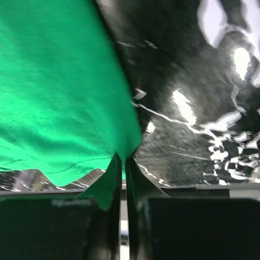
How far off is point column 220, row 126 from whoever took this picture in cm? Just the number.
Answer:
10.5
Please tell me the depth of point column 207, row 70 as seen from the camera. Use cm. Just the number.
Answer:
7.7
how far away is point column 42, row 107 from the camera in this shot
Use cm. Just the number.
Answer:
10.8
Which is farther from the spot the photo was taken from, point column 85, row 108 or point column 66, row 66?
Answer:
point column 85, row 108
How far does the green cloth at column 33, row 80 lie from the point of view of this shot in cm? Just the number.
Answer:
9.2
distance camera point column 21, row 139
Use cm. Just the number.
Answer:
13.5
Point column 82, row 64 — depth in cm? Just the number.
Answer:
8.1
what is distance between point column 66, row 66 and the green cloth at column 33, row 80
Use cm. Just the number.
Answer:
2.0
